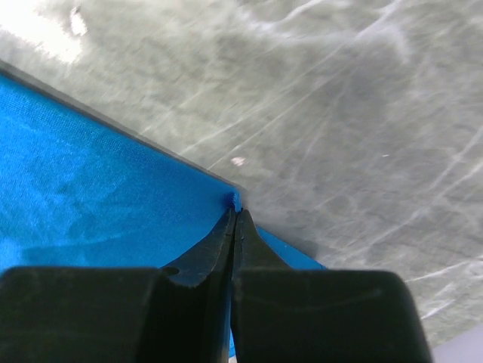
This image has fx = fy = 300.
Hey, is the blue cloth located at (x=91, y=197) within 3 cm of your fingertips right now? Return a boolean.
false
